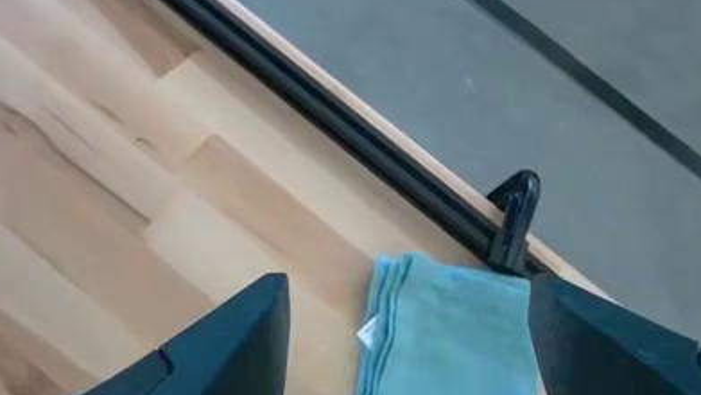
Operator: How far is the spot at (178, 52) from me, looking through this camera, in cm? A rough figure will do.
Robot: 42 cm or so.
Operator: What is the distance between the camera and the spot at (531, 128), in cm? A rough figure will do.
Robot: It's 161 cm away.
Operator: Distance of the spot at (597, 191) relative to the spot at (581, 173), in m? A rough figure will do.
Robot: Roughly 0.07 m.
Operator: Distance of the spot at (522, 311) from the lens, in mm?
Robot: The spot at (522, 311) sits about 390 mm away.
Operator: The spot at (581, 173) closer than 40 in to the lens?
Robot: No.
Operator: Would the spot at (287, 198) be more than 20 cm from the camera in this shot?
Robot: Yes.
